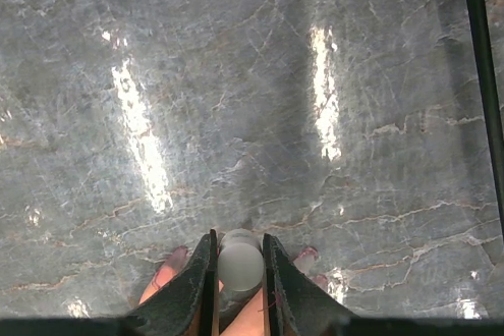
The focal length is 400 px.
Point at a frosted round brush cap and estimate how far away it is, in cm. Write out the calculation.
Location: (240, 255)
Edges: (240, 229), (240, 290)
Span in pixels = 290 - 229 = 61 px
Actual span ~ 2.1 cm
Depth = focal length * actual span / span in pixels = 400 * 2.1 / 61 = 13.8 cm
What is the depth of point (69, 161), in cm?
17.0
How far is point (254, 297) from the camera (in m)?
0.19
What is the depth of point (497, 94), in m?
0.14
